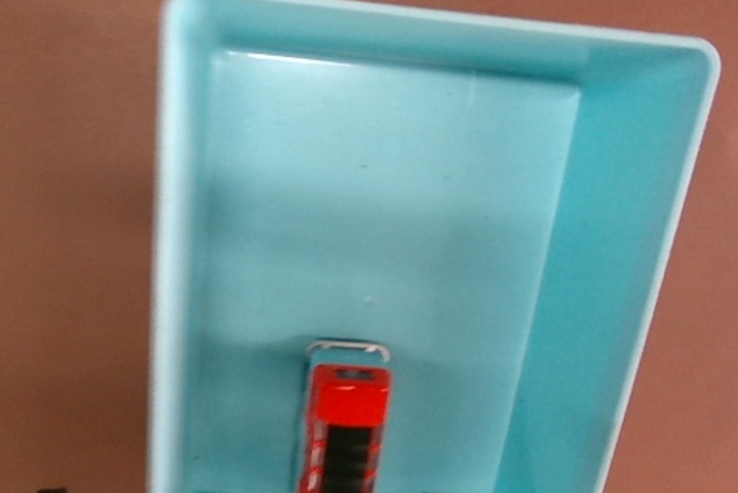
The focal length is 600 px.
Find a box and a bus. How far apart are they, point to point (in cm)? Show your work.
Box: at (164, 305), depth ≈ 29.8 cm
Bus: at (343, 448), depth ≈ 34.9 cm
Difference across the image ≈ 12.7 cm
Depth difference = 34.9 - 29.8 = 5.1 cm
Total distance = √(difference across the image² + depth difference²) = √(12.7² + 5.1²) = 13.7 cm
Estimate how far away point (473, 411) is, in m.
0.41
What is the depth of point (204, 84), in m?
0.33
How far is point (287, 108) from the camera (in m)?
0.35
